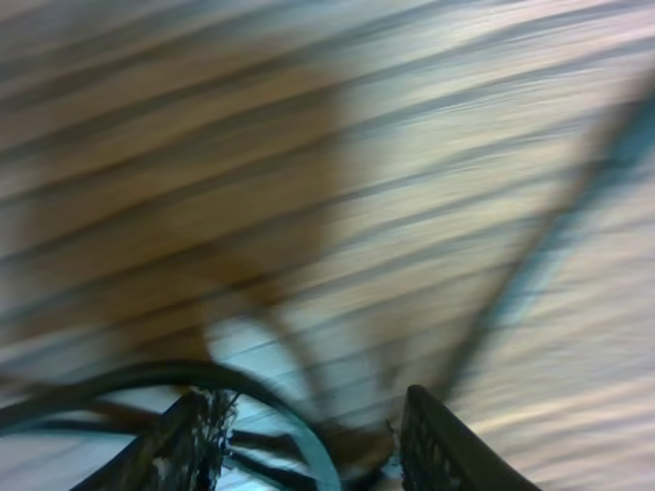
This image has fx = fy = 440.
Seen from the camera, pixel (x=532, y=101) lies at a depth of 8.9 cm.
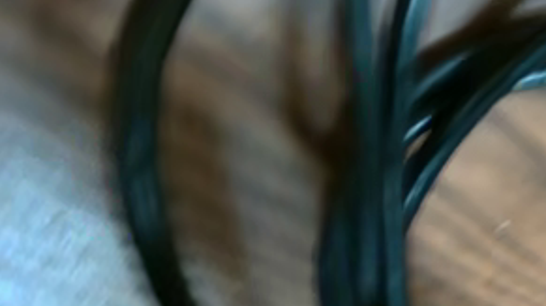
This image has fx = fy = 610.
Seen from the camera, pixel (x=77, y=149) lies at a depth of 8.9 cm.
